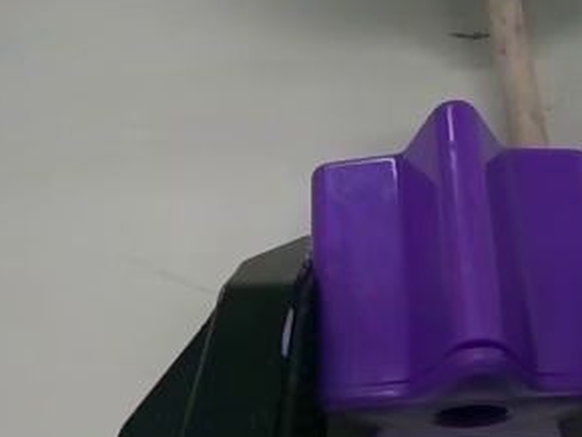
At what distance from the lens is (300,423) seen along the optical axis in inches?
2.70

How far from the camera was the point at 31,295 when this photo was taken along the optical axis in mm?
104

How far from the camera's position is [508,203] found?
7.7 centimetres

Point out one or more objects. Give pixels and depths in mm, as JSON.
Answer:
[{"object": "purple block", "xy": [462, 275], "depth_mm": 69}]

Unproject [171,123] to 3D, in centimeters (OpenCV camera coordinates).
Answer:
(-1.7, -1.4, 11.4)

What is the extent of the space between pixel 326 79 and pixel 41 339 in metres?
0.052

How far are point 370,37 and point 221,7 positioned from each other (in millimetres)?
24

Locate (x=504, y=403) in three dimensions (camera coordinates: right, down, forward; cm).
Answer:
(2.1, 1.8, 7.5)

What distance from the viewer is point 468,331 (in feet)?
0.218

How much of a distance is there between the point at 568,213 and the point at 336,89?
4.6 cm

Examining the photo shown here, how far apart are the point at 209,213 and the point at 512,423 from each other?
4.8 centimetres

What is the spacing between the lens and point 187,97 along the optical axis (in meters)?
0.116

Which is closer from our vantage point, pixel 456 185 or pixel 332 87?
pixel 456 185

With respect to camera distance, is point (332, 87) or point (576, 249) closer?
point (576, 249)

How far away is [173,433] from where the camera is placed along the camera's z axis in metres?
0.064

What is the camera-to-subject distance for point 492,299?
2.66 inches

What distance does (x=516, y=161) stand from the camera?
0.261ft
